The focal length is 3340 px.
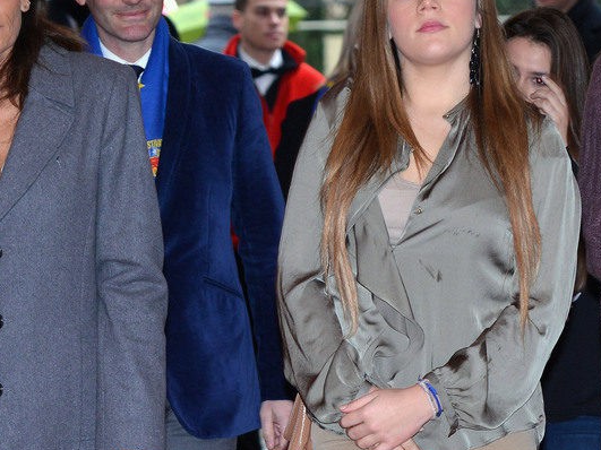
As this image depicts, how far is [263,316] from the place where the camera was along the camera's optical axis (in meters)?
9.68

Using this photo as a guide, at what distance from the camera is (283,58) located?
17.0 m

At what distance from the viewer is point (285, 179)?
13.5m

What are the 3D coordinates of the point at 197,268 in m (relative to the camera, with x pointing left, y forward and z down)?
(0.29, 9.29, 0.12)

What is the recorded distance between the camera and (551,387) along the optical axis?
9405 millimetres

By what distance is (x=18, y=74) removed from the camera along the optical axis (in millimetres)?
7760

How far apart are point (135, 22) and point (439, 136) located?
200 centimetres

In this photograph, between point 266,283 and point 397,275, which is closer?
point 397,275

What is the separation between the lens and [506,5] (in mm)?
48427

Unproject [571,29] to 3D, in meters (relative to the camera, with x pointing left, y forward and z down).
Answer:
(-0.80, 9.91, -0.58)

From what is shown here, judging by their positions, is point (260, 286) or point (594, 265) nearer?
point (594, 265)

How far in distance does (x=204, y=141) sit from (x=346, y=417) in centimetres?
216

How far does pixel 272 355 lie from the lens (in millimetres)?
9617

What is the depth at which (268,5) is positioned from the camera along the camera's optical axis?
17.6 metres

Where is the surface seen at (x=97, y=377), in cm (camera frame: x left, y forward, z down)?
(45, 750, 34)

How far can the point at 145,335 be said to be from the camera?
24.6ft

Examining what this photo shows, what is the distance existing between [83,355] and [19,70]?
73 centimetres

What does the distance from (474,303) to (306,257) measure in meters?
0.47

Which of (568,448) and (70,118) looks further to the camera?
(568,448)

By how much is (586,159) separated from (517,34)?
1.75 m

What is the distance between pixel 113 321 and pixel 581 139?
67.9 inches
